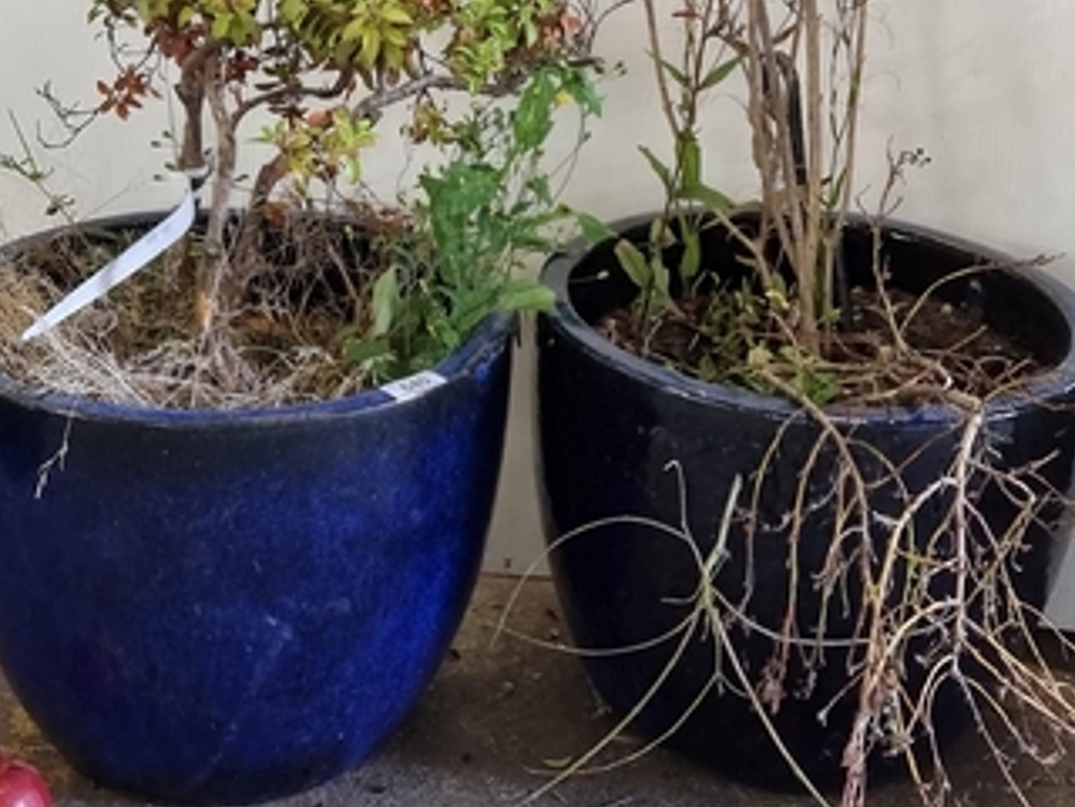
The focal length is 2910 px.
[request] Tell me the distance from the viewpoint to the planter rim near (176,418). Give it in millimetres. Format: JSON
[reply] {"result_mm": 1723}
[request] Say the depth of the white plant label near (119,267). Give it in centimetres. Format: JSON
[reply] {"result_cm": 182.6}
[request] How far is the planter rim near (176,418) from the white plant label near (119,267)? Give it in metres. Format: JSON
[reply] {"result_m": 0.144}
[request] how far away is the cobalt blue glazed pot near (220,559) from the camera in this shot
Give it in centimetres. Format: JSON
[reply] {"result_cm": 175.0}
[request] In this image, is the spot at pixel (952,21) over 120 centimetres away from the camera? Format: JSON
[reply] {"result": true}
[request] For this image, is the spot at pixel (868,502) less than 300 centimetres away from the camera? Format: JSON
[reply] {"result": true}
